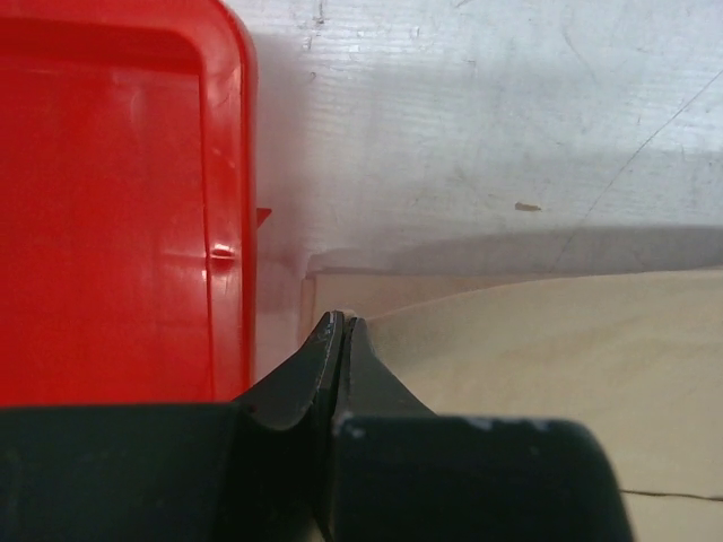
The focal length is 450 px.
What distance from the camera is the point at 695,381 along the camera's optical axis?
23.3cm

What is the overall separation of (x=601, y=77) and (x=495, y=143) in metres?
0.051

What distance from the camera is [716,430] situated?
0.245 meters

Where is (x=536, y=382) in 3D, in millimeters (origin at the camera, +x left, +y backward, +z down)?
(-93, -233, 56)

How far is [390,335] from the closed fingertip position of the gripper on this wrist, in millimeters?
71

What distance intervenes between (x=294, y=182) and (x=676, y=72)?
172 mm

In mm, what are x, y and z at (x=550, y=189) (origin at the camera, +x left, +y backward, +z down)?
(-89, -206, -40)

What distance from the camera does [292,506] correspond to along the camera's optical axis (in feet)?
0.196

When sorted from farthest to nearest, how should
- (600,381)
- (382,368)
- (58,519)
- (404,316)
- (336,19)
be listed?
1. (600,381)
2. (404,316)
3. (336,19)
4. (382,368)
5. (58,519)

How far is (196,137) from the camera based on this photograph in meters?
0.199

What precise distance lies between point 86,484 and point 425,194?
192 mm

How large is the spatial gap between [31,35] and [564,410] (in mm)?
287

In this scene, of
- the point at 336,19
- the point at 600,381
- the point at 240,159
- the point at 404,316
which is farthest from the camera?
the point at 600,381

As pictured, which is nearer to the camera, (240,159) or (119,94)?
(240,159)

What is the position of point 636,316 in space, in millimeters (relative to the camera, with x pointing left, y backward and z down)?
(-139, -220, 20)

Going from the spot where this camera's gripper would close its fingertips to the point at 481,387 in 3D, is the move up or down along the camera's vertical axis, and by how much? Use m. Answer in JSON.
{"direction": "down", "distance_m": 0.042}

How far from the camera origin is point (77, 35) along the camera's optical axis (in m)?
0.137

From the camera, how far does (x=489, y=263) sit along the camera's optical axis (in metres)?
0.219

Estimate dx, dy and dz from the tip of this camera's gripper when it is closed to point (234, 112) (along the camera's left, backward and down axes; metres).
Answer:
(0.029, 0.028, -0.062)

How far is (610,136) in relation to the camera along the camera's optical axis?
0.646ft

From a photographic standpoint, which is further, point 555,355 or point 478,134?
point 555,355

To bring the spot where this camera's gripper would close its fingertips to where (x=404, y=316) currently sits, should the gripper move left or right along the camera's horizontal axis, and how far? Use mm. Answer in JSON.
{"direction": "right", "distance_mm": 27}

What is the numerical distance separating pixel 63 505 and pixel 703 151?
9.99 inches

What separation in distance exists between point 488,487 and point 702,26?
0.233 metres

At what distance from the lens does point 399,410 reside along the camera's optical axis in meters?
0.075

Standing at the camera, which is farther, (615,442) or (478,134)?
(615,442)

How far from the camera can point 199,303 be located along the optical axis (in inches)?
8.97
